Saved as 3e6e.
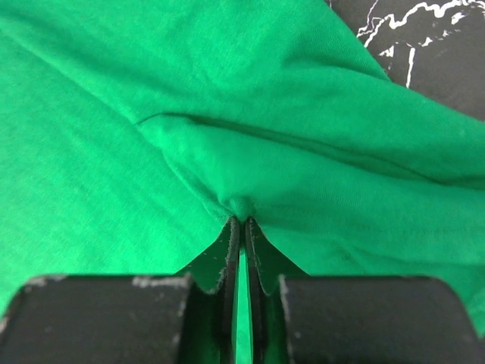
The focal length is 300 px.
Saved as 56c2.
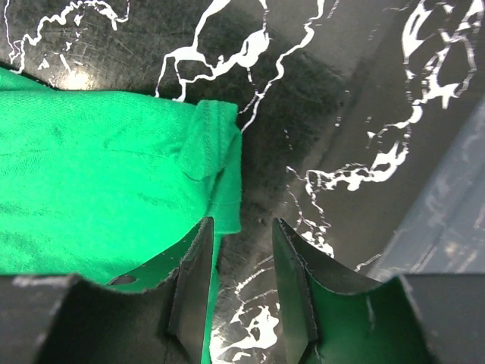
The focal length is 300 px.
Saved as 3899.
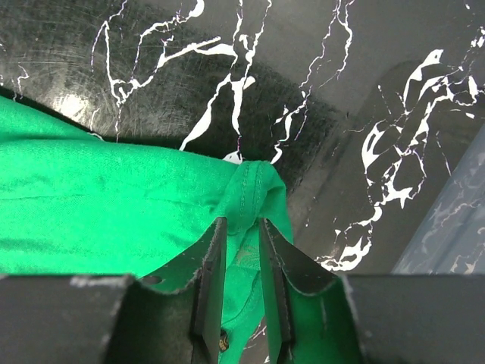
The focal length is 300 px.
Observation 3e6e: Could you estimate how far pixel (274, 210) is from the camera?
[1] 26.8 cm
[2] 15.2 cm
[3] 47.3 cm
[2]

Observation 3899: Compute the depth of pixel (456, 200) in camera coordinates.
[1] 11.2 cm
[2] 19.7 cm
[2]

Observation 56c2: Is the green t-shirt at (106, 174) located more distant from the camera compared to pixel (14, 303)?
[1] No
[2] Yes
[2]

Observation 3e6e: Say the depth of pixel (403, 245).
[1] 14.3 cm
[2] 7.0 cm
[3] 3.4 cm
[1]

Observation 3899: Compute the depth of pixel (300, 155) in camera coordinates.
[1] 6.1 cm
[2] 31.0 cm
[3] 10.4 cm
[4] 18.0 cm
[4]

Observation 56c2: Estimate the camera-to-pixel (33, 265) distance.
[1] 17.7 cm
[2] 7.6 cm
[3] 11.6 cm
[1]

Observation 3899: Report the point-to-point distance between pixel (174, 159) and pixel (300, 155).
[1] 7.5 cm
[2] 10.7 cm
[1]

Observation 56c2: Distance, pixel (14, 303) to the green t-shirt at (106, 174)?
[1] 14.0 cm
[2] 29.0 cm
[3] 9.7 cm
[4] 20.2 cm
[1]

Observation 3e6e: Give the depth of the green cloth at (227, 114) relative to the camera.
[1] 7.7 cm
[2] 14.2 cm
[2]

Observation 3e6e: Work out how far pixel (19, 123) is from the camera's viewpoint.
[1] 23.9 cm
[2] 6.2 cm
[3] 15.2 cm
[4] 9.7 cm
[3]

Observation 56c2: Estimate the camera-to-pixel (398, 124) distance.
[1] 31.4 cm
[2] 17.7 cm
[2]

